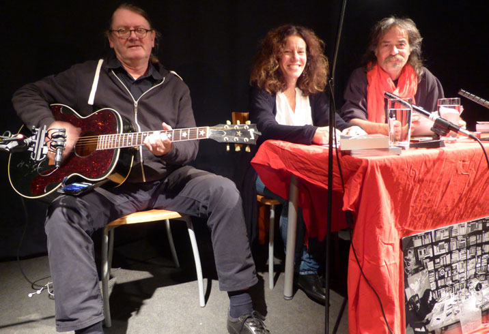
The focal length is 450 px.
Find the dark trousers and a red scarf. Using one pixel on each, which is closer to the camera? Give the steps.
Dark trousers: pixel (127, 201), depth ≈ 200.4 cm
Red scarf: pixel (388, 85), depth ≈ 240.7 cm
Depths: 200.4 < 240.7
Closer to the camera: dark trousers
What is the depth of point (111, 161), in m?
1.878
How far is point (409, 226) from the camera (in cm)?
157.1
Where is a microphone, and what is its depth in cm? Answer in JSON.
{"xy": [438, 120], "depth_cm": 162.0}
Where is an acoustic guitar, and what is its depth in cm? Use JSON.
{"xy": [104, 150], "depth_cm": 190.5}
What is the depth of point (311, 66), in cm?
241.6
